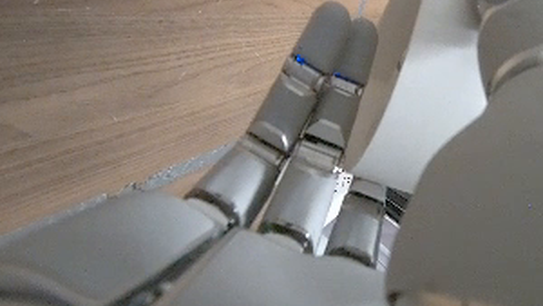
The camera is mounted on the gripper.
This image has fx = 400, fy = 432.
From the lens, pixel x=102, y=35 is about 326 mm away.
Seen from the camera, pixel x=245, y=47 lies at a depth of 456 mm.
Seen from the camera, pixel x=4, y=93 lies at a depth of 298 mm.
In camera coordinates, pixel x=308, y=167 has a depth of 118 mm.
Relative to the camera, pixel x=321, y=180 sits at a depth of 117 mm.
